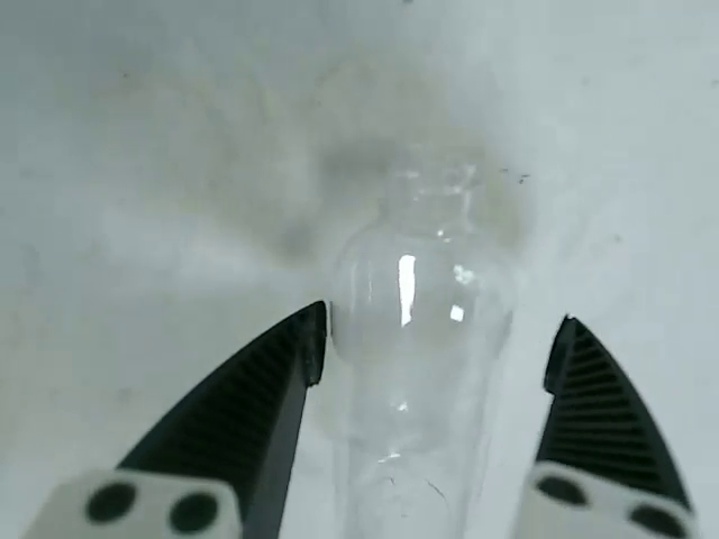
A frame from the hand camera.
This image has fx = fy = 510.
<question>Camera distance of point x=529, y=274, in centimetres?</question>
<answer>13.5 centimetres</answer>
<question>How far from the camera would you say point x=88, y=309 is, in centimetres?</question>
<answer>14.1 centimetres</answer>
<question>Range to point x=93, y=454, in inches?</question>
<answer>6.4 inches</answer>
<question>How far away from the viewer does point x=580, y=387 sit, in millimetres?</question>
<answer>101 millimetres</answer>
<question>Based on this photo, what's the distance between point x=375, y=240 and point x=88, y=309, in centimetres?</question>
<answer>8.3 centimetres</answer>
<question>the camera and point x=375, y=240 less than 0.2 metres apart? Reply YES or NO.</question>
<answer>YES</answer>
